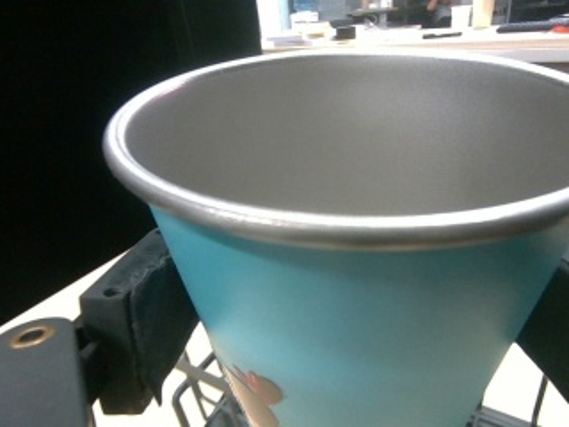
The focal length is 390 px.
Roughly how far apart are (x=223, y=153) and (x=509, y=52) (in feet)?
4.42

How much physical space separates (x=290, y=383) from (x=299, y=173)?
0.07 m

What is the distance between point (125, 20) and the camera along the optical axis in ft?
2.67

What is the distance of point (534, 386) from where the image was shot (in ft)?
0.87

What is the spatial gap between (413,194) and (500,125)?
0.04 meters

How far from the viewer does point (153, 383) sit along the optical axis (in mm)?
74

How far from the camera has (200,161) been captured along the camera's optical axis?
0.10 metres

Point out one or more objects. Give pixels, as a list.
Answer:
- cup [379,267]

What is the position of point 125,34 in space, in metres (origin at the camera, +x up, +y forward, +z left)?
(0.372, 0.822, 0.329)

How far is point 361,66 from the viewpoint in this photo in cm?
11.5

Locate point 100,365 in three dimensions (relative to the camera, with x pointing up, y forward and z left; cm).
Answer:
(-2.7, 7.0, 3.2)

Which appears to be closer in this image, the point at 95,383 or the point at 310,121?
the point at 95,383

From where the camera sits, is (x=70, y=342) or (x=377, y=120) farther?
(x=377, y=120)

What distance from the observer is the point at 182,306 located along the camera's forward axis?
0.09m

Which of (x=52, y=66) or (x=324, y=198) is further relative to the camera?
(x=52, y=66)

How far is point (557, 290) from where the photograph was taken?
7.2 cm

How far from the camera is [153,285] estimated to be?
74mm
